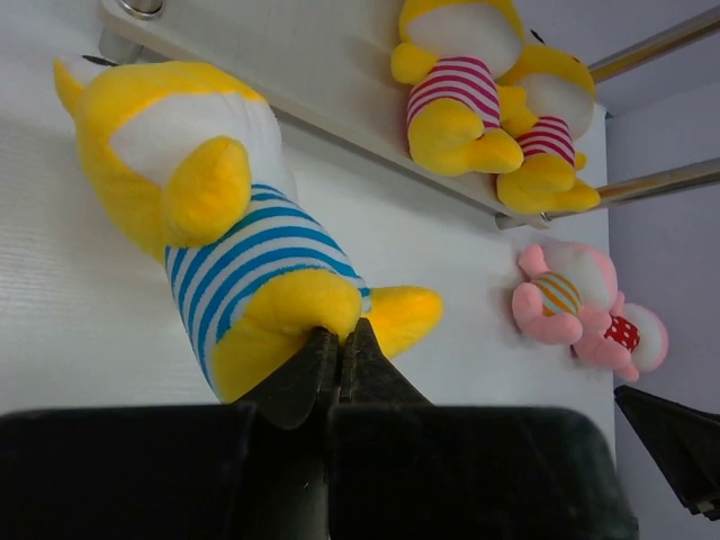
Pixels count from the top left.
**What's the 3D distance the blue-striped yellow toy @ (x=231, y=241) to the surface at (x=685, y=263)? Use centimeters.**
As the crow flies, the blue-striped yellow toy @ (x=231, y=241) to the surface at (x=685, y=263) is 82.4 cm.

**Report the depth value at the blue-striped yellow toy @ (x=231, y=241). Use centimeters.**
Looking through the camera, the blue-striped yellow toy @ (x=231, y=241) is about 14.9 cm away.

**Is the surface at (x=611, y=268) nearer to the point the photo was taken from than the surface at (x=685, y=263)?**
yes

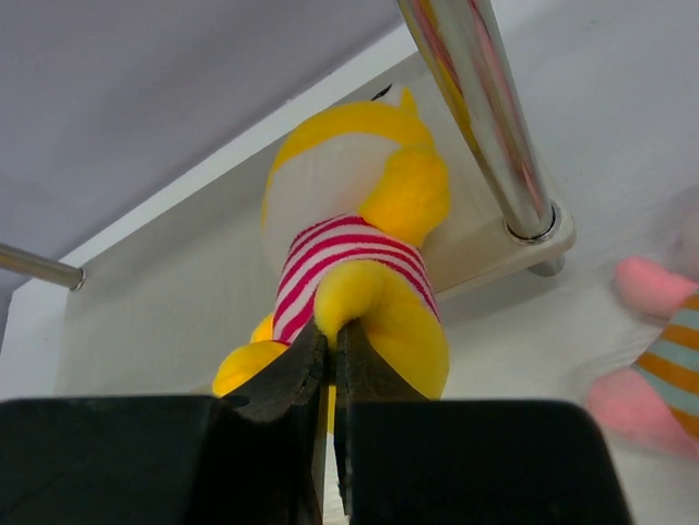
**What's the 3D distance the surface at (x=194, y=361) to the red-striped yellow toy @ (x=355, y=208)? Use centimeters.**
As the crow flies, the surface at (x=194, y=361) to the red-striped yellow toy @ (x=355, y=208) is 22.3 cm.

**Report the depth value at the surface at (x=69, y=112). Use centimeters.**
Looking through the camera, the surface at (x=69, y=112) is about 46.9 cm away.

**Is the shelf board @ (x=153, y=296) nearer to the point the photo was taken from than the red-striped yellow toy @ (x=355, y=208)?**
no

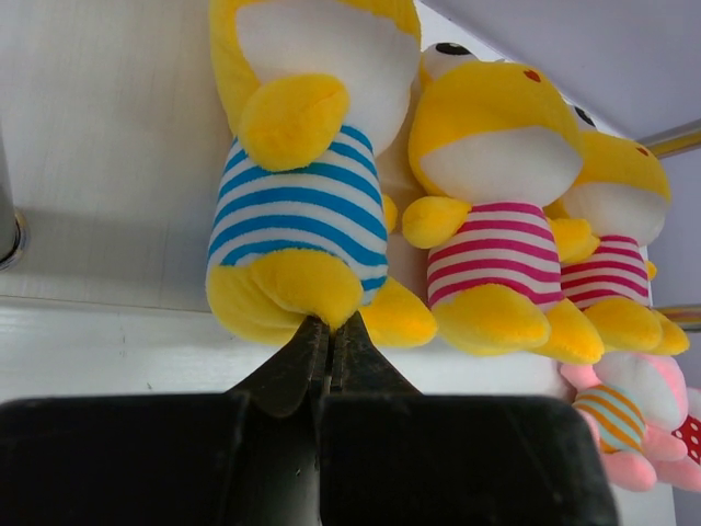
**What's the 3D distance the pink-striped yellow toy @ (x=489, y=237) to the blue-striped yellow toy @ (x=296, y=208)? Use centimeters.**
As the crow flies, the pink-striped yellow toy @ (x=489, y=237) to the blue-striped yellow toy @ (x=296, y=208) is 12.4 cm.

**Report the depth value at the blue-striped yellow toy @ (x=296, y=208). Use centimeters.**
Looking through the camera, the blue-striped yellow toy @ (x=296, y=208) is about 14.4 cm away.

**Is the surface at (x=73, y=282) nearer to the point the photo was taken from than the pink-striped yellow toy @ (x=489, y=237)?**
yes

